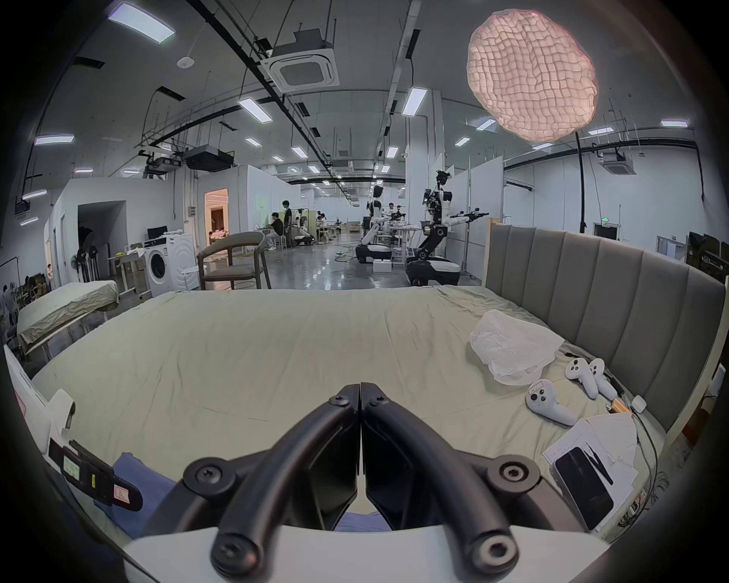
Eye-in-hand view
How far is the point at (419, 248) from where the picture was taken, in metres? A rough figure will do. 2.74m
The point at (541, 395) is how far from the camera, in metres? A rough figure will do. 0.30m
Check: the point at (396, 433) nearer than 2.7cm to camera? No
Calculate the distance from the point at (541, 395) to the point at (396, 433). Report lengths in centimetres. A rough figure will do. 44cm
